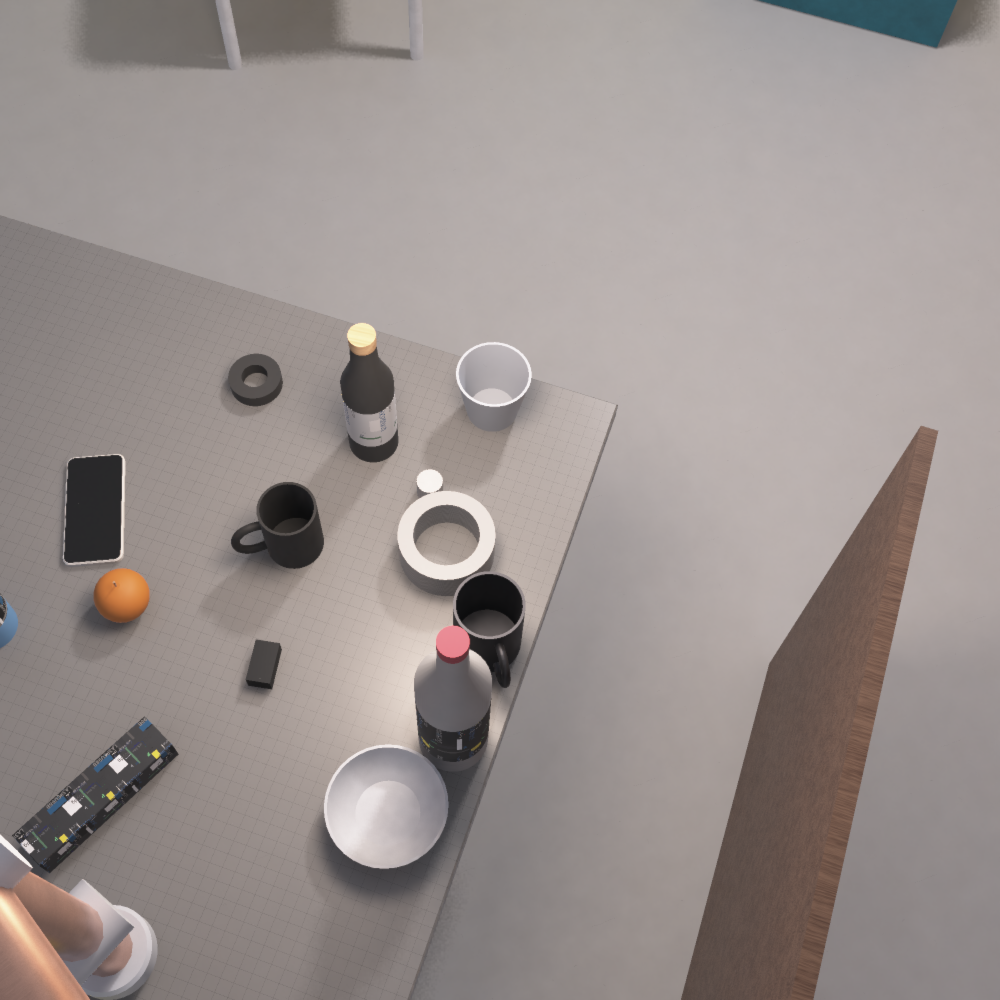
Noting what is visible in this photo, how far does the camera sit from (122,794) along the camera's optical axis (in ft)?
4.509

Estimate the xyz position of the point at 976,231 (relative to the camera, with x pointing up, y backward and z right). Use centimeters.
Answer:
(53.4, -261.9, 94.7)

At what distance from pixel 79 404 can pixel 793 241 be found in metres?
1.521

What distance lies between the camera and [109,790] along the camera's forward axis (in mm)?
1365

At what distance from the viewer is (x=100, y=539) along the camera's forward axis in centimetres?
152.5

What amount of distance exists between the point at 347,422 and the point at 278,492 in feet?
0.392

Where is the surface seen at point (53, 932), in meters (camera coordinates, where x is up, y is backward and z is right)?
(-0.328, -0.998, -0.338)

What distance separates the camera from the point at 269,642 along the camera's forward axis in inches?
57.55

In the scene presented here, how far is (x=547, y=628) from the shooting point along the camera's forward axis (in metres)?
2.218

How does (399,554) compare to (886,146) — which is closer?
(399,554)

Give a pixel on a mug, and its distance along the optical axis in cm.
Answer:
(491, 615), 150.2 cm

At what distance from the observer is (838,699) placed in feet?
4.759

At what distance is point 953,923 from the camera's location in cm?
202.3

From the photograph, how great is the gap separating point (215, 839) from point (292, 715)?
153 mm

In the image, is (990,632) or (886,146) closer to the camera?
(990,632)

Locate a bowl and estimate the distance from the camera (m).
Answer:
(386, 806), 1.401 m

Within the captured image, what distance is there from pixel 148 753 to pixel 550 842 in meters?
0.854

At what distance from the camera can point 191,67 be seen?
9.022ft

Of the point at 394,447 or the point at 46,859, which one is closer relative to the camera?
the point at 46,859
